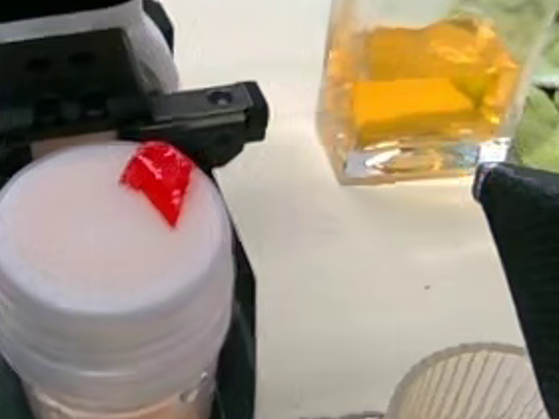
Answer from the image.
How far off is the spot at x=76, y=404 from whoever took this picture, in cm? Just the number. 11.6
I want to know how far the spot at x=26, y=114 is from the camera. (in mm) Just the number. 161
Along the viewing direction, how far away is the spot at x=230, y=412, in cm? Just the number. 15.5
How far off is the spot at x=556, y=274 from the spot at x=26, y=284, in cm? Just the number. 6.6
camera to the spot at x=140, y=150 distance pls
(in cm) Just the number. 12.1
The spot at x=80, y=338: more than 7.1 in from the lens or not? no
